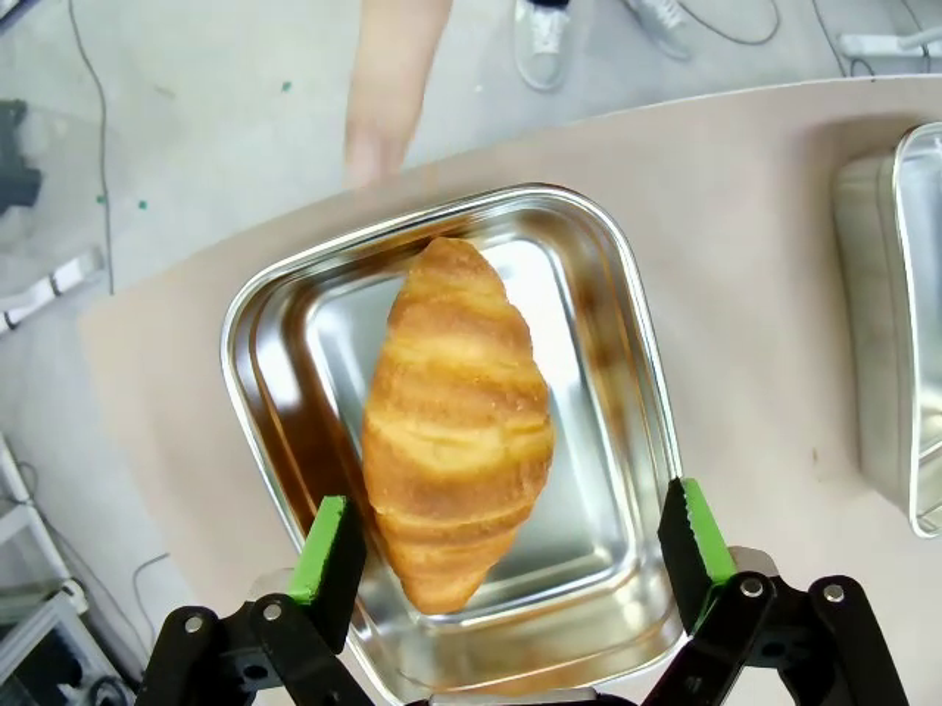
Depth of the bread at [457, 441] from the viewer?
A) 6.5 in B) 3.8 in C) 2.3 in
A

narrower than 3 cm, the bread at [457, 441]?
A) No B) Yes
A

